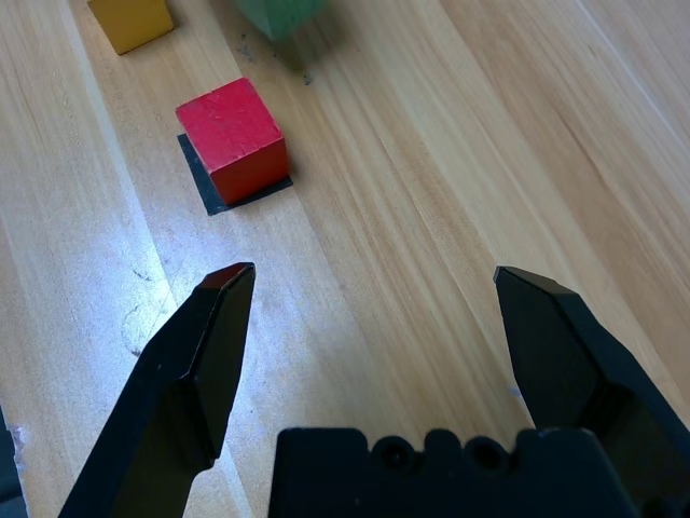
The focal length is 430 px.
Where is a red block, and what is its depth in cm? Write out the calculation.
Location: (232, 138)
Endpoints: (212, 90), (261, 188)
Span in pixels = sqrt((261 - 212)^2 + (188 - 90)^2) = 110 px
True span ≈ 5.3 cm
Depth = focal length * true span / span in pixels = 430 * 5.3 / 110 = 20.7 cm
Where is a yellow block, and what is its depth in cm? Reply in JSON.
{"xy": [132, 22], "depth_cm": 24.4}
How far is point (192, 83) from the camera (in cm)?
25.4
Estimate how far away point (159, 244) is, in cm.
22.5
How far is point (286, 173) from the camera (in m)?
0.233
